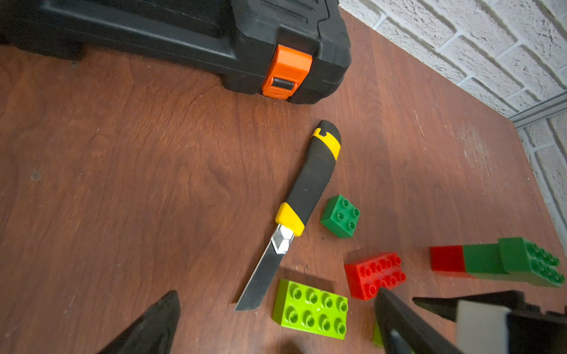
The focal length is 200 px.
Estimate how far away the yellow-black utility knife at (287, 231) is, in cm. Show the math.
Real span ≈ 20.4 cm
Edge pixels: (252, 309), (335, 126)
Span in pixels = √((335 − 252)² + (309 − 126)²) = 201 px
Depth = focal length × real span / span in pixels = 200 × 20.4 / 201 = 20.3 cm
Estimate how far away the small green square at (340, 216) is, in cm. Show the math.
Real span ≈ 3.6 cm
Edge pixels: (330, 230), (351, 204)
Span in pixels = √((351 − 330)² + (230 − 204)²) = 33 px
Depth = focal length × real span / span in pixels = 200 × 3.6 / 33 = 21.8 cm
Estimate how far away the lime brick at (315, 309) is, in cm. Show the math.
Real span ≈ 6.5 cm
Edge pixels: (275, 301), (346, 316)
Span in pixels = √((346 − 275)² + (316 − 301)²) = 73 px
Depth = focal length × real span / span in pixels = 200 × 6.5 / 73 = 17.8 cm
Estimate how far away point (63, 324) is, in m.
0.122
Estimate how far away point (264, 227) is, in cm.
19.1
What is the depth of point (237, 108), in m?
0.217
